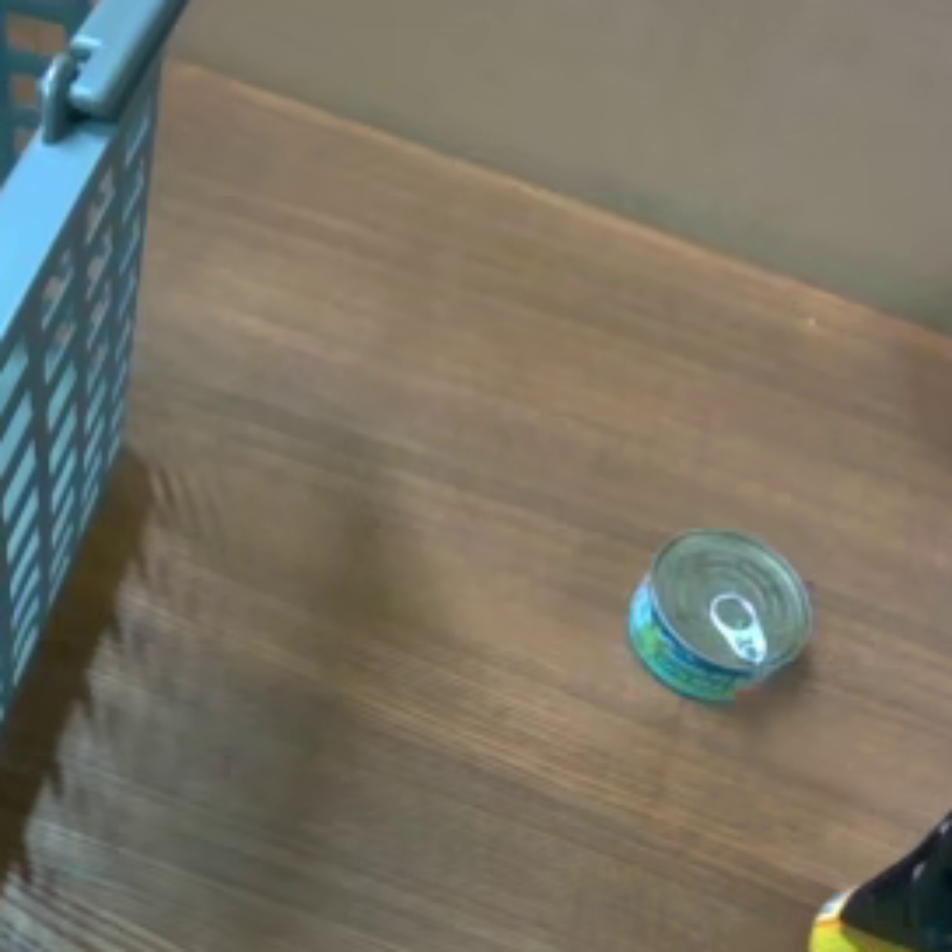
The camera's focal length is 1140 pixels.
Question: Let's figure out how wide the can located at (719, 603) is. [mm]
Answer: 70

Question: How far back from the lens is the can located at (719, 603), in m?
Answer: 0.509

